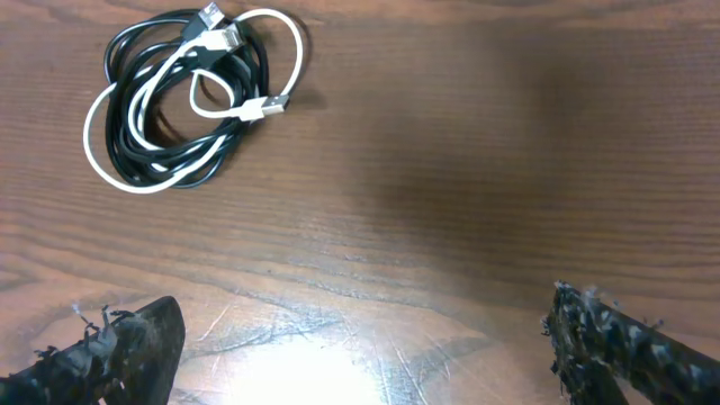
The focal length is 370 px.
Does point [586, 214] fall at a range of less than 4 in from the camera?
Nope.
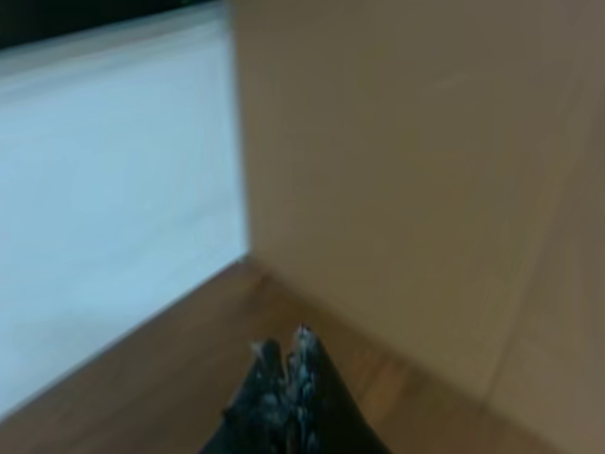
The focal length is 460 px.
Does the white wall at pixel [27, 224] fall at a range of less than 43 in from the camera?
Yep.
